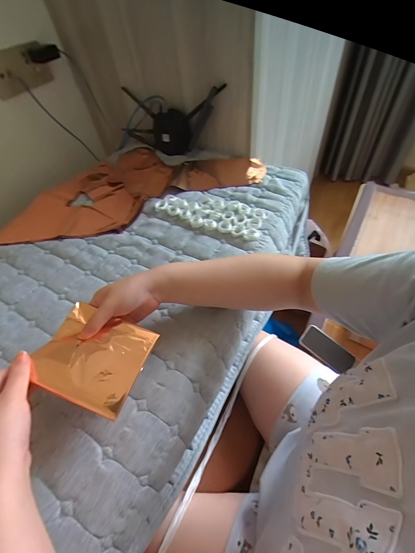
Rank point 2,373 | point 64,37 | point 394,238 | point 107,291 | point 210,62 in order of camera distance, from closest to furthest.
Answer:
point 2,373, point 107,291, point 210,62, point 64,37, point 394,238

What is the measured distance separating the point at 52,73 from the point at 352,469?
105.7cm

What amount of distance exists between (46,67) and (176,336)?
82.7 centimetres

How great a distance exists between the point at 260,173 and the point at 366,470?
62.5 cm

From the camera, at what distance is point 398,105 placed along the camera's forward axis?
1.495 metres

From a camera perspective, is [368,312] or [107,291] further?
[107,291]

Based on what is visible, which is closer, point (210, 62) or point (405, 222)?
point (210, 62)

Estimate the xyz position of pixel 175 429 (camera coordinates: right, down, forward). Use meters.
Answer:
(-0.045, 0.216, 0.376)

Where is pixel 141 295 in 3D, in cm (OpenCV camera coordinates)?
(-9.5, 2.7, 38.4)

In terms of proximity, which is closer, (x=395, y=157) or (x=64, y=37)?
(x=64, y=37)

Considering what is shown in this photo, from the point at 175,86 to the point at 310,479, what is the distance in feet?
2.788

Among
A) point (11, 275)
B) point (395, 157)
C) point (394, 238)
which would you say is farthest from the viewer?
point (395, 157)

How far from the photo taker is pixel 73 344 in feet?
1.187

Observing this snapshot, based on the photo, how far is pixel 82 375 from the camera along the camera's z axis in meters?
0.339

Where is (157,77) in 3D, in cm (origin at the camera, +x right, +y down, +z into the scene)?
(-13.2, -52.7, 70.7)

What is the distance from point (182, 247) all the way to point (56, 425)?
1.176 feet

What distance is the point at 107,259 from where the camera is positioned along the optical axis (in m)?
0.548

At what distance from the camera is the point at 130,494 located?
0.326 metres

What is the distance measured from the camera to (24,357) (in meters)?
0.324

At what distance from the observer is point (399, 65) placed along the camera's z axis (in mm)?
1366

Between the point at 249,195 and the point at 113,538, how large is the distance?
0.622 m

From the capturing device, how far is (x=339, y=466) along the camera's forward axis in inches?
9.99

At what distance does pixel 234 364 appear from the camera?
607mm
